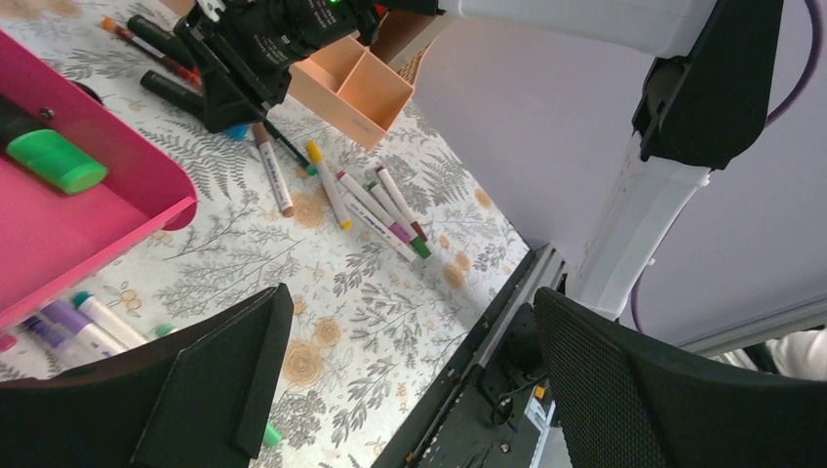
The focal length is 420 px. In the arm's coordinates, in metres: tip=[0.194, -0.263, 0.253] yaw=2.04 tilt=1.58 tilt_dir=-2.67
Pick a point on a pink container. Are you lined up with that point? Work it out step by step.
Pink container: at (67, 233)
Going straight down, the gripper lands at: (201, 442)
Gap right in the image ≈ -0.117 m
Gap up in the image ≈ 0.054 m
Image right, in the arm's axes = (cos(yaw), sin(yaw)) = (cos(2.04), sin(2.04)) = (-0.452, 0.892)
Image up, in the arm's axes = (-sin(yaw), cos(yaw)) = (-0.892, -0.452)
Move = gap right × image right + gap up × image up = -0.117 × (-0.452, 0.892) + 0.054 × (-0.892, -0.452) = (0.005, -0.129) m
Goal = tip + move = (0.194, -0.263) + (0.005, -0.129) = (0.199, -0.392) m
Length of the move = √(0.005² + (-0.129)²) = 0.129 m
Lined up (within 0.02 m)? 0.129 ≥ 0.02, so no
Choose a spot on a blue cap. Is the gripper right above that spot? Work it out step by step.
Blue cap: at (84, 294)
Going straight down, the gripper lands at: (201, 442)
Gap right in the image ≈ -0.108 m
Gap up in the image ≈ 0.077 m
Image right, in the arm's axes = (cos(yaw), sin(yaw)) = (cos(2.04), sin(2.04)) = (-0.452, 0.892)
Image up, in the arm's axes = (-sin(yaw), cos(yaw)) = (-0.892, -0.452)
Move = gap right × image right + gap up × image up = -0.108 × (-0.452, 0.892) + 0.077 × (-0.892, -0.452) = (-0.020, -0.131) m
Goal = tip + move = (0.194, -0.263) + (-0.020, -0.131) = (0.174, -0.394) m
Length of the move = √((-0.020)² + (-0.131)²) = 0.133 m
Lined up (within 0.02 m)? 0.133 ≥ 0.02, so no
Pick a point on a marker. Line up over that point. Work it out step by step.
Marker: at (314, 151)
Going straight down, the gripper lands at: (201, 442)
Gap right in the image ≈ 0.024 m
Gap up in the image ≈ 0.334 m
Image right, in the arm's axes = (cos(yaw), sin(yaw)) = (cos(2.04), sin(2.04)) = (-0.452, 0.892)
Image up, in the arm's axes = (-sin(yaw), cos(yaw)) = (-0.892, -0.452)
Move = gap right × image right + gap up × image up = 0.024 × (-0.452, 0.892) + 0.334 × (-0.892, -0.452) = (-0.309, -0.130) m
Goal = tip + move = (0.194, -0.263) + (-0.309, -0.130) = (-0.115, -0.393) m
Length of the move = √((-0.309)² + (-0.130)²) = 0.335 m
Already lined up (within 0.02 m)? 0.335 ≥ 0.02, so no
